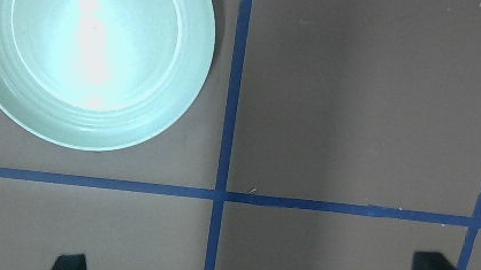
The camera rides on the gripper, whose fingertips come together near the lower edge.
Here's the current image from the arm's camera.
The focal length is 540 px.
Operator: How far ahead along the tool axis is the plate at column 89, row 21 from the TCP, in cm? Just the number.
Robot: 29.3
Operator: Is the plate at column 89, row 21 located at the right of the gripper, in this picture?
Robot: no
